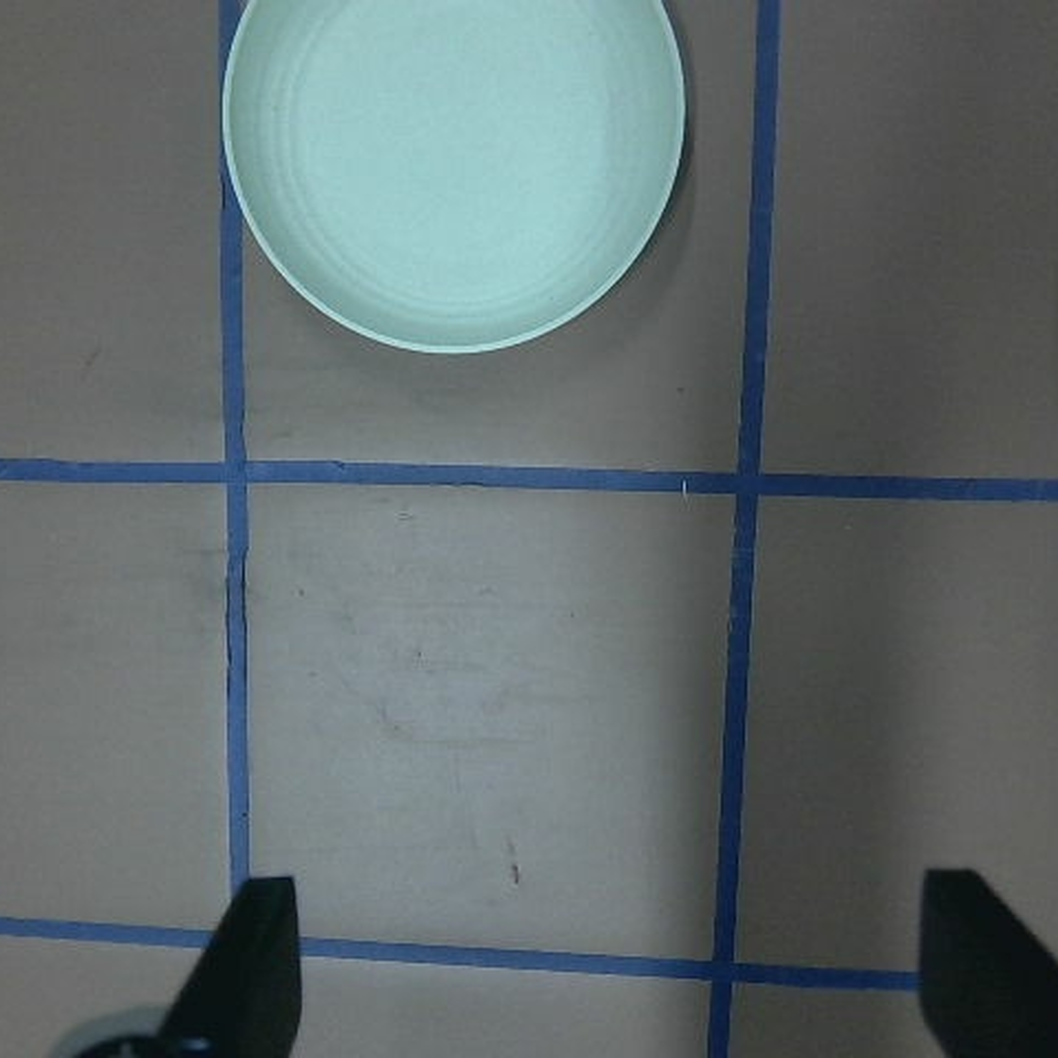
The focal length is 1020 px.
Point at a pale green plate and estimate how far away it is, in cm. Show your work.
Location: (452, 166)
Opposite edges: (232, 176), (673, 176)
Apparent size = 673 - 232 = 441 px
True size: about 19.3 cm
Distance from the camera = focal length * true size / apparent size = 1020 * 19.3 / 441 = 44.6 cm
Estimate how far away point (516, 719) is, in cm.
49.3
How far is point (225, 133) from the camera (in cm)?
44.5
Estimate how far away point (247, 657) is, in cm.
50.0
